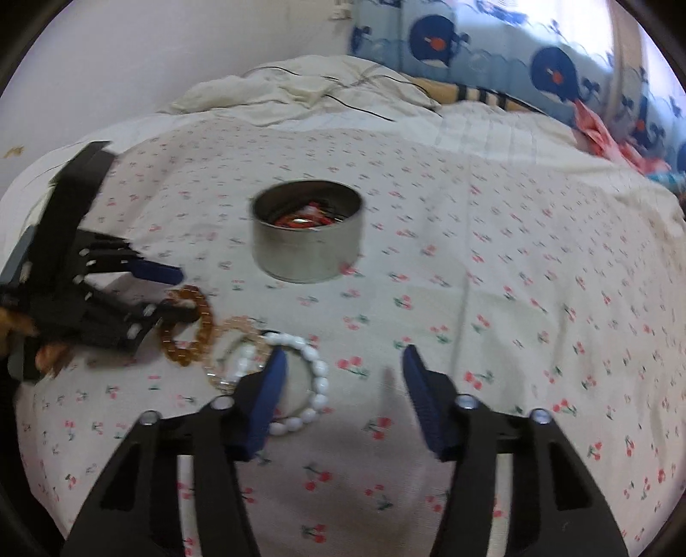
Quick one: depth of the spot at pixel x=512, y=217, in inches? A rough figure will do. Approximately 10 in.
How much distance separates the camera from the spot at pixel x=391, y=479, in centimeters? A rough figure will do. It's roughly 10 cm from the lens.
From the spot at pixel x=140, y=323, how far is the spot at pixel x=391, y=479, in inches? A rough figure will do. ~7 in
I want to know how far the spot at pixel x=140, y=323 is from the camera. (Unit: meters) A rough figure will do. Close to 0.13 m.
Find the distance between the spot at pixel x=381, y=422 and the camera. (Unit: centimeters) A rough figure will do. It's about 13 cm away.
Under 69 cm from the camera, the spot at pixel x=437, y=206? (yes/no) Yes
